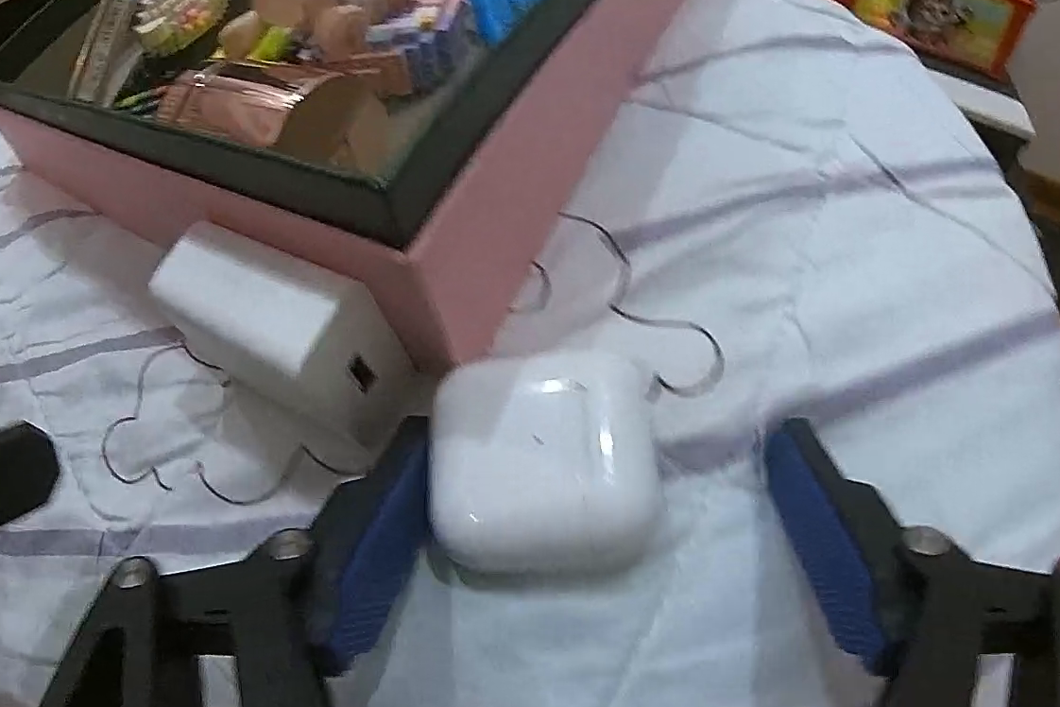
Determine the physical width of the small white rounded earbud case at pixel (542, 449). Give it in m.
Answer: I'd put it at 0.040 m.
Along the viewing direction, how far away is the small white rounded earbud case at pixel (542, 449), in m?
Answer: Roughly 0.098 m.
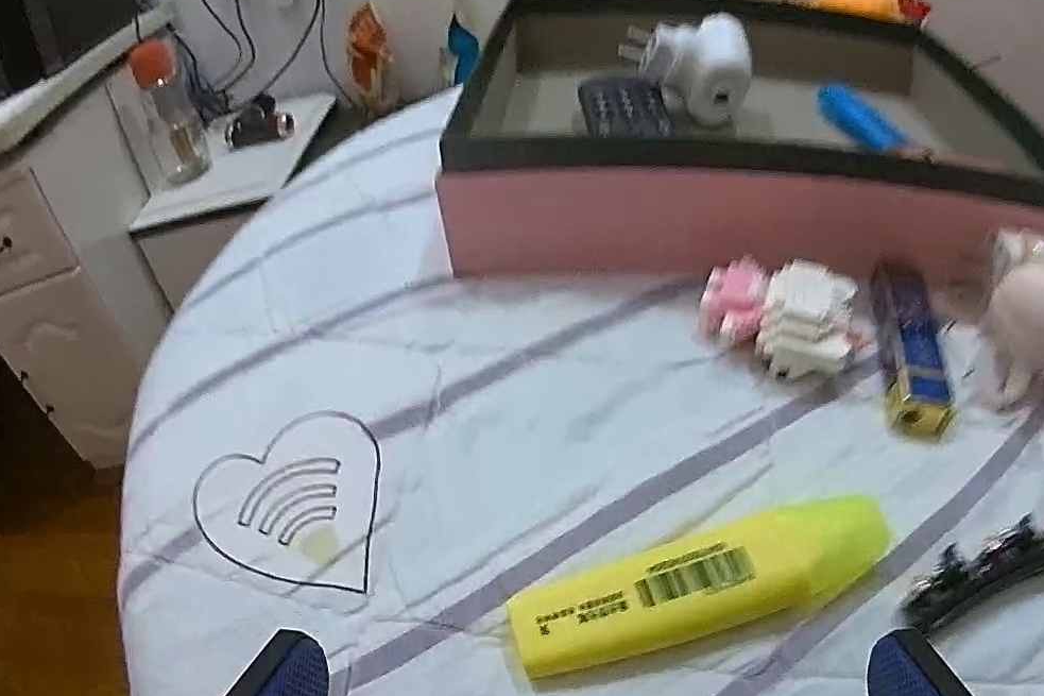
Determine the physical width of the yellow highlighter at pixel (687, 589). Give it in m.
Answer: I'd put it at 0.025 m.
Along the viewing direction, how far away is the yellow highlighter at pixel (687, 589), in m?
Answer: Roughly 0.155 m.
